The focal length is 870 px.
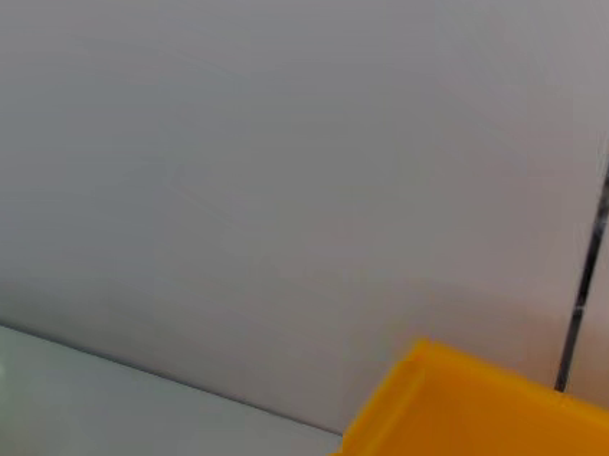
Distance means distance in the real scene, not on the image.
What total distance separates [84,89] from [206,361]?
164mm

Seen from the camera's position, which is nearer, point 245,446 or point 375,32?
point 375,32

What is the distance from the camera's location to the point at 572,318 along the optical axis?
37.2cm

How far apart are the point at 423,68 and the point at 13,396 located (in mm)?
288

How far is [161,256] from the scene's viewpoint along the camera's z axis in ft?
1.460

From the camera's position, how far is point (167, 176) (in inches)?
16.26

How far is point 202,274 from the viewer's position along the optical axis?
0.441m

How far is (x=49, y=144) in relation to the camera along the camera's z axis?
1.412 feet

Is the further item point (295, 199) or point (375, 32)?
point (295, 199)

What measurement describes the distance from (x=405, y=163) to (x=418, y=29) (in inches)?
2.25

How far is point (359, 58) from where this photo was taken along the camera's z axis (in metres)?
0.344

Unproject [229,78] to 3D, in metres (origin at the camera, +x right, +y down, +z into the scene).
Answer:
(-0.032, -0.064, 0.370)

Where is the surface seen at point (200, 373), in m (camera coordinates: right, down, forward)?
(-0.058, 0.081, 0.481)

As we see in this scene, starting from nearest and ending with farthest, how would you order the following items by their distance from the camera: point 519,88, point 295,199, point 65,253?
point 519,88 < point 295,199 < point 65,253

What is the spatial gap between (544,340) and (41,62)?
26.0 centimetres

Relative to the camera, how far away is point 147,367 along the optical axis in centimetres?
49.5

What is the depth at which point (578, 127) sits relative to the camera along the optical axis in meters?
0.327

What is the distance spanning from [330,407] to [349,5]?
21.8 centimetres

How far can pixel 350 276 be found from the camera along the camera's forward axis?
0.404 m

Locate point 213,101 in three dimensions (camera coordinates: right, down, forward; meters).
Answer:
(-0.040, -0.055, 0.380)

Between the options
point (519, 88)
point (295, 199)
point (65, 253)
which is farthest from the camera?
point (65, 253)

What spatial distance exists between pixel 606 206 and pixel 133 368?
0.902 feet

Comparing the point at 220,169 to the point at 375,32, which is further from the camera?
the point at 220,169
